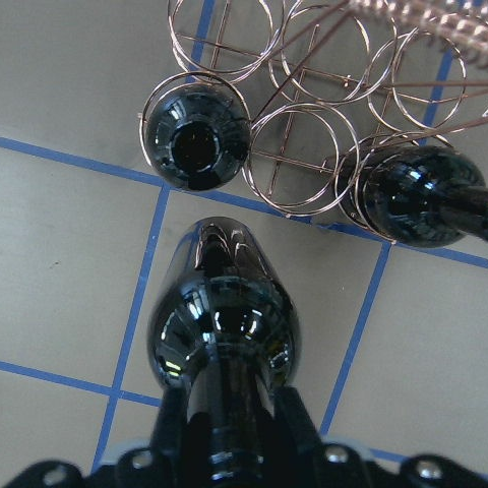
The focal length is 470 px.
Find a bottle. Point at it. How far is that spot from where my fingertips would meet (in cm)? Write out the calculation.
Where the fingertips would meet: pixel (229, 417), depth ≈ 16.0 cm
Bottle: pixel (422, 195), depth ≈ 30.3 cm
Ahead = object depth - fingertip depth = 30.3 - 16.0 = 14.3 cm
Right of the fingertips ≈ 13.5 cm
Down from the fingertips ≈ -8.9 cm
Total distance = √(ahead² + right² + down²) = √(14.3² + 13.5² + (-8.9)²) = 21.6 cm
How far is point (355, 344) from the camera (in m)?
0.51
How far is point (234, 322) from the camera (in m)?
0.19
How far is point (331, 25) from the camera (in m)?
0.45
